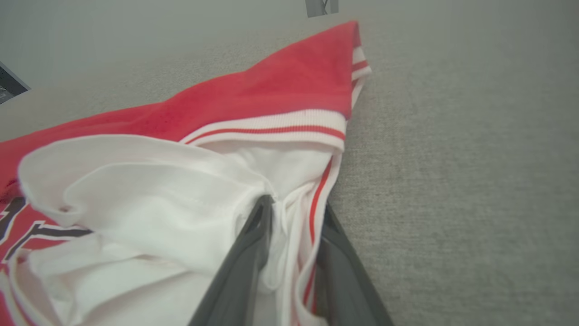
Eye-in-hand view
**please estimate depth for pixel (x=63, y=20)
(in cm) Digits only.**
55.1

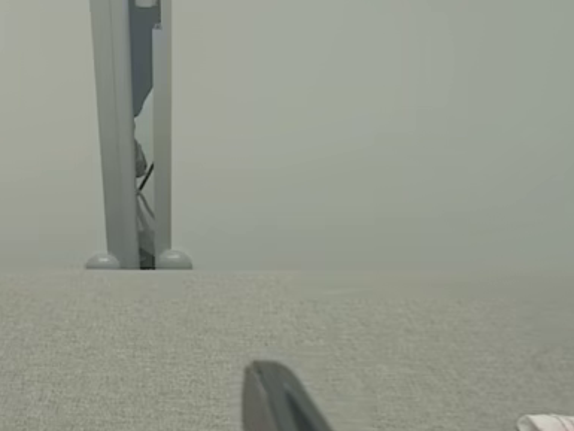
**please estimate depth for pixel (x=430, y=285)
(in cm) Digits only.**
50.8

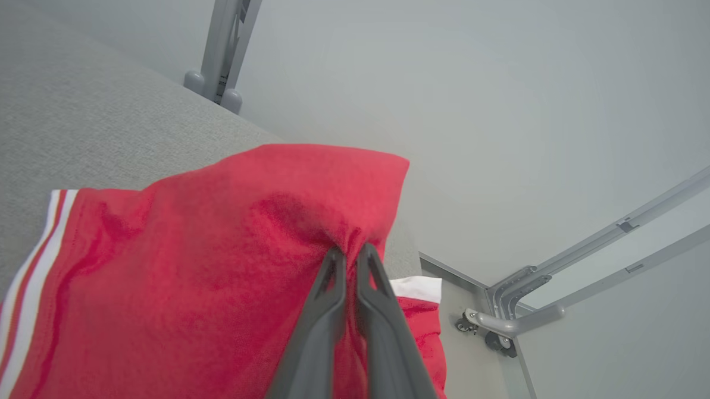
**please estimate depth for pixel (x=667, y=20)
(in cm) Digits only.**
48.2

